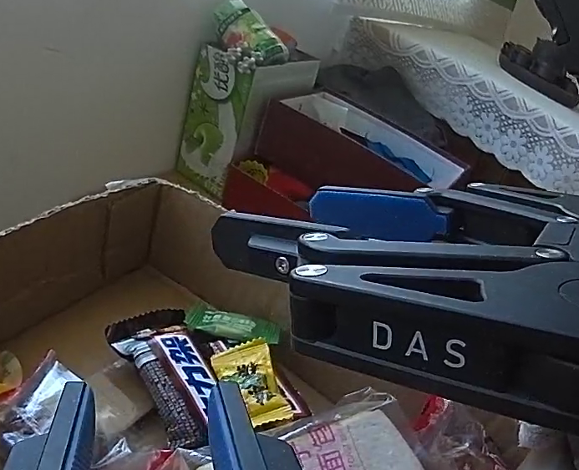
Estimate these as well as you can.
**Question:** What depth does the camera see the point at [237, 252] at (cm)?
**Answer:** approximately 16.4 centimetres

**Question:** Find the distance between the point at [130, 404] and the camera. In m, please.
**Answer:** approximately 0.217 metres

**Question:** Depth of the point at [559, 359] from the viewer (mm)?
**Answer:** approximately 75 millimetres

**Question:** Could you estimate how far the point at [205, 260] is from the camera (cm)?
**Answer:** approximately 28.0 centimetres

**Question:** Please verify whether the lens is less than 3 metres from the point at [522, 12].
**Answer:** yes

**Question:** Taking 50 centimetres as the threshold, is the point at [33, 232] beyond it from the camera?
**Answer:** no

